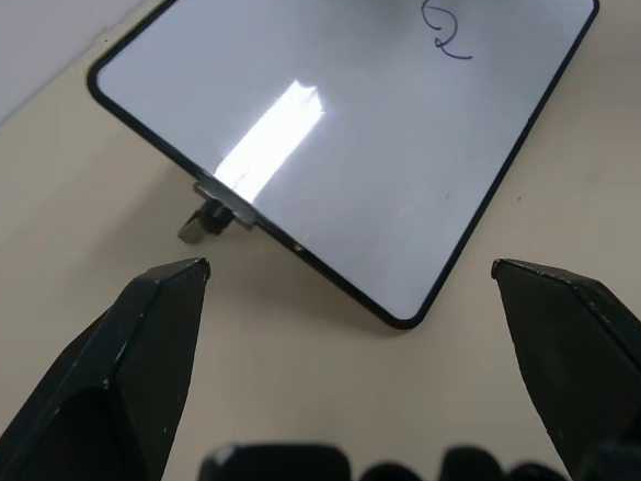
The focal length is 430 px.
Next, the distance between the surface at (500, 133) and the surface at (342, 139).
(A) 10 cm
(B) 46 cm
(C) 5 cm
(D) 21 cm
(A)
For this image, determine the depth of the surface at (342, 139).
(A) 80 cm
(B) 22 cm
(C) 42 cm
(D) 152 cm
(B)
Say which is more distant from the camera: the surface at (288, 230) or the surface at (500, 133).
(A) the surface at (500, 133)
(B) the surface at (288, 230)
(A)
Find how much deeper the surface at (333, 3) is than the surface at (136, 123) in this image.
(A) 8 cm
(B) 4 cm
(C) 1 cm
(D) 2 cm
(B)
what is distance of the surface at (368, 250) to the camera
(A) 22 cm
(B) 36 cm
(A)
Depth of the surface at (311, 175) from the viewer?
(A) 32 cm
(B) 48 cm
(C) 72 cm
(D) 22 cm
(D)
